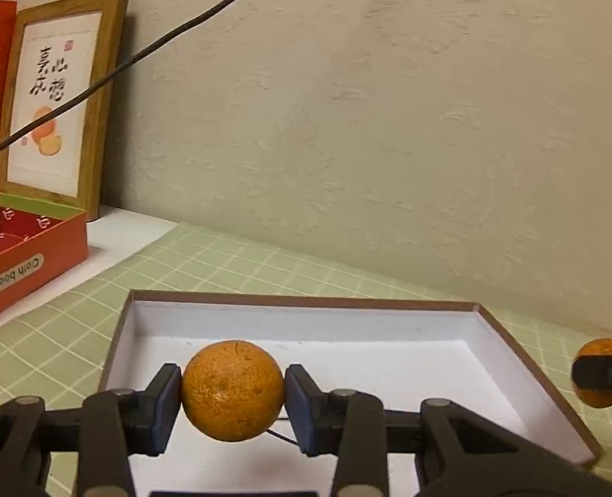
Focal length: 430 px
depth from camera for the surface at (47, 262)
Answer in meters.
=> approx. 0.389 m
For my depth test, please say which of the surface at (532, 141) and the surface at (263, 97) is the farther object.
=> the surface at (263, 97)
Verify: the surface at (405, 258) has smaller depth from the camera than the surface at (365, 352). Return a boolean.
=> false
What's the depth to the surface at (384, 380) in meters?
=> approx. 0.342 m
